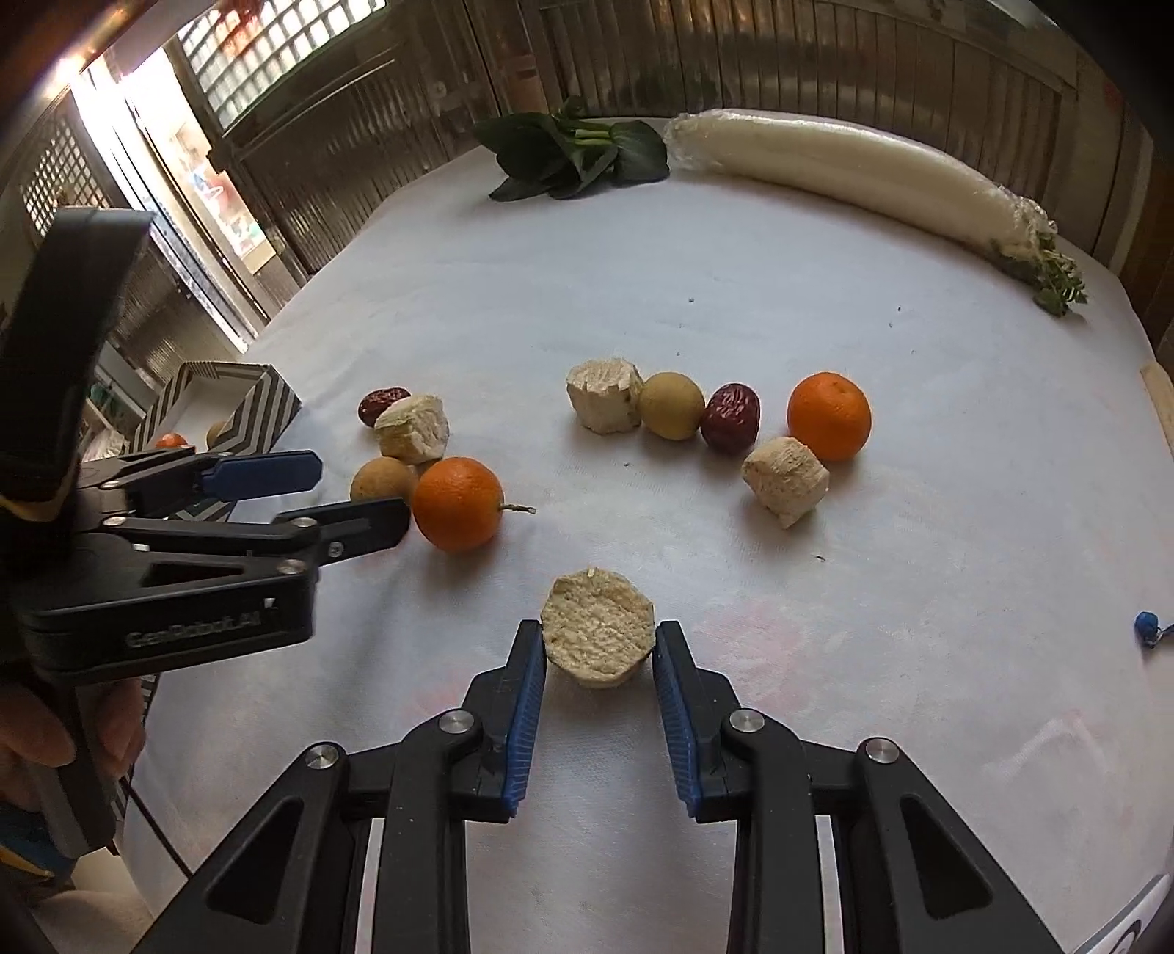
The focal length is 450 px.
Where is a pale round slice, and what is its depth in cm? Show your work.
Pixel: (596, 621)
Edges: (551, 590), (642, 662)
Size in pixels = √((642 - 551)² + (662 - 590)²) = 116 px
Physical size ≈ 3.1 cm
Depth = focal length × physical size / size in pixels = 450 × 3.1 / 116 = 12.0 cm
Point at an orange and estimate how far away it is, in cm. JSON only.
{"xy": [829, 415], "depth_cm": 13.4}
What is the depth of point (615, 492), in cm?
16.1
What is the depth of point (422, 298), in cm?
25.8
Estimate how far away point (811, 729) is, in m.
0.11
